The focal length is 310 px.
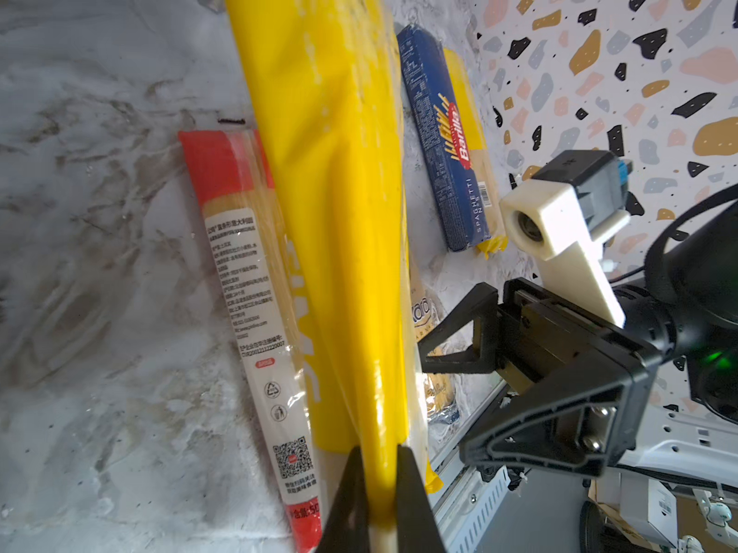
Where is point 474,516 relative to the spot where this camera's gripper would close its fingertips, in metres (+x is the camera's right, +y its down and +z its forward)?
(0.129, 0.228, 0.279)

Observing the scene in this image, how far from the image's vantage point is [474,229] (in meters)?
0.416

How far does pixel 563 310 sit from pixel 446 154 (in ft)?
0.919

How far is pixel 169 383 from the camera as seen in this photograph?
19.8 cm

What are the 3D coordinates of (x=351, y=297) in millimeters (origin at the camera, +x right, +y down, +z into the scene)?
(-4, 5, 73)

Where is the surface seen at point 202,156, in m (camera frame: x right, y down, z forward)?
(-0.107, -0.072, 0.212)

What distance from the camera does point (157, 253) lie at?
0.206 meters

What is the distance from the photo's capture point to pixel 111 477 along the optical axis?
17.3 cm

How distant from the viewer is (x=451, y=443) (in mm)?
367

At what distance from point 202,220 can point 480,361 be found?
223 millimetres

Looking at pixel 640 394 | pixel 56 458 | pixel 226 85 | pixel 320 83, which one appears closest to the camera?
pixel 320 83

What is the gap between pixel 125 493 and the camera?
0.574 ft

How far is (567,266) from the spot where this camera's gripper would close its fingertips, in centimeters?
14.1

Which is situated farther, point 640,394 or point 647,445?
point 647,445

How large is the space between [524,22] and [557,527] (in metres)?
0.894

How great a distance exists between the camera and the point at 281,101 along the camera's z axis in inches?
2.69

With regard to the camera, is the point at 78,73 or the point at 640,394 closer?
the point at 640,394

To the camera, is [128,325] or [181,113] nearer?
[128,325]

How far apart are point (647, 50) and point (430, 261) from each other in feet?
1.687

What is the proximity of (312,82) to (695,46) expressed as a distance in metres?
0.712

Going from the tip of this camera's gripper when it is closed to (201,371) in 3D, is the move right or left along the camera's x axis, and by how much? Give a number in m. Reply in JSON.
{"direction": "left", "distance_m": 0.115}

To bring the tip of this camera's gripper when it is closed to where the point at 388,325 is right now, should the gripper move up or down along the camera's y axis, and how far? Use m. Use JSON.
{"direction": "up", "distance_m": 0.043}

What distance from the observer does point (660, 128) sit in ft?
1.667

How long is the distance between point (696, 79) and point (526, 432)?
64.2 cm

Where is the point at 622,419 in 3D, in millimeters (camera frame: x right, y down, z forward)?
(124, 65, 142)

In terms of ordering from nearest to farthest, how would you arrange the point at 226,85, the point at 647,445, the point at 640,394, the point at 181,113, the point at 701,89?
the point at 640,394
the point at 181,113
the point at 226,85
the point at 647,445
the point at 701,89

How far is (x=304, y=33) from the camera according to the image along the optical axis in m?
0.067
